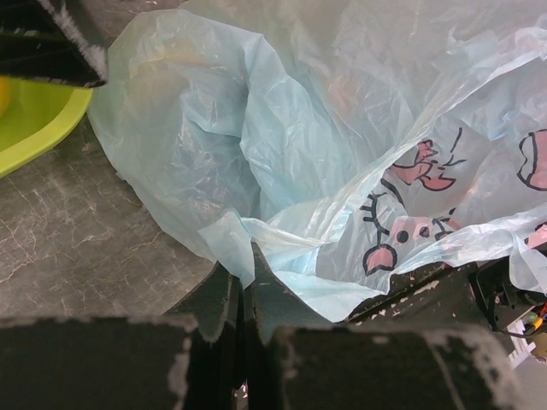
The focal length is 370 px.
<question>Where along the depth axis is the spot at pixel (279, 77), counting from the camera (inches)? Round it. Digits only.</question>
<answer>7</answer>
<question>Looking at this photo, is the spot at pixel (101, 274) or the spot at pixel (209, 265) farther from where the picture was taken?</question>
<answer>spot at pixel (209, 265)</answer>
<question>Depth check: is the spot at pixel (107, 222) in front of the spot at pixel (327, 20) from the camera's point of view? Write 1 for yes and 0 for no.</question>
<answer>0</answer>
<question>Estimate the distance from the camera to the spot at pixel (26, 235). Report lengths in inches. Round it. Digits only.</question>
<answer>9</answer>
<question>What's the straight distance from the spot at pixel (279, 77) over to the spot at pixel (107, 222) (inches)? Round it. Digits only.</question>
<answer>6</answer>
